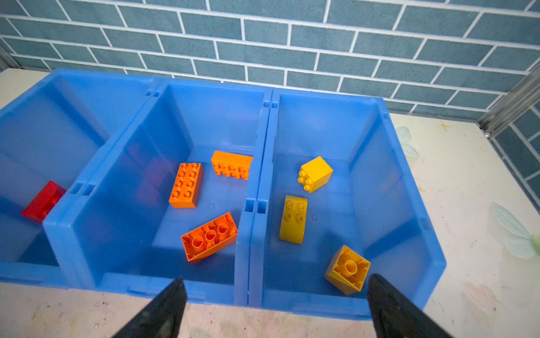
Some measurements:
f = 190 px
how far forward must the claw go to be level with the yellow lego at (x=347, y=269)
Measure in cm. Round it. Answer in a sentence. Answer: The approach depth from the fingertips to the yellow lego at (x=347, y=269) is about 8 centimetres.
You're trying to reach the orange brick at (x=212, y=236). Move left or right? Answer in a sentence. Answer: With the gripper as reference, the orange brick at (x=212, y=236) sits to the left.
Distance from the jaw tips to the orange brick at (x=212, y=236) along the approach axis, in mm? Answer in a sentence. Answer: Looking down the gripper's axis, the fingertips are behind the orange brick at (x=212, y=236) by 125 millimetres.
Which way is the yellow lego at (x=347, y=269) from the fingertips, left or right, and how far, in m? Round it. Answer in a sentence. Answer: Lining my fingers up with the yellow lego at (x=347, y=269) takes a sideways move of 0.08 metres to the right.
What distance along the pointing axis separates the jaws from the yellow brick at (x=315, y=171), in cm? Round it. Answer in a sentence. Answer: To be level with the yellow brick at (x=315, y=171), the gripper must still advance 20 centimetres.
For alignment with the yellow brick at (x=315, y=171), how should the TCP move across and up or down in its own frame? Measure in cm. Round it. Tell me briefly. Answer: Move 7 centimetres to the right and 4 centimetres down.
